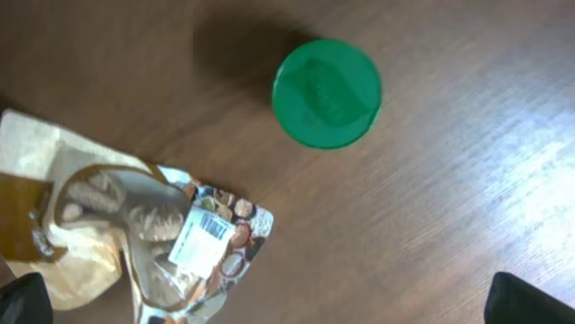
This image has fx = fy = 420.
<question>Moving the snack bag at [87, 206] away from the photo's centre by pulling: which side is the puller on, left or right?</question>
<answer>Left</answer>
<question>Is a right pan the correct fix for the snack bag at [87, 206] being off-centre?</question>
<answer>No</answer>
